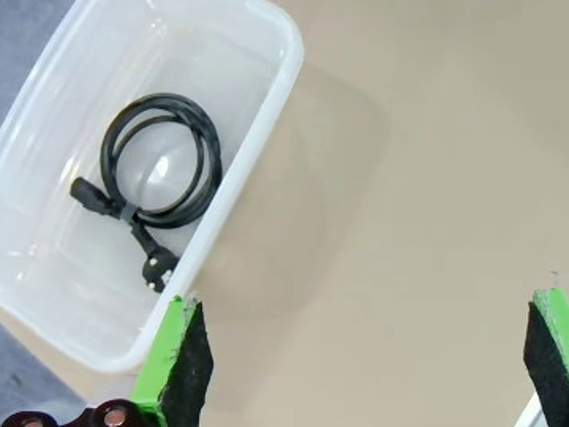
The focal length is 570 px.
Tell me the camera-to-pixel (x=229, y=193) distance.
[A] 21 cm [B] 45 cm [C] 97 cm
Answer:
B
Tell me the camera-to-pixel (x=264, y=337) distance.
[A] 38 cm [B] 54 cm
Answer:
B
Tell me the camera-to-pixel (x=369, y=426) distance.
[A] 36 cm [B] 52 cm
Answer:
B
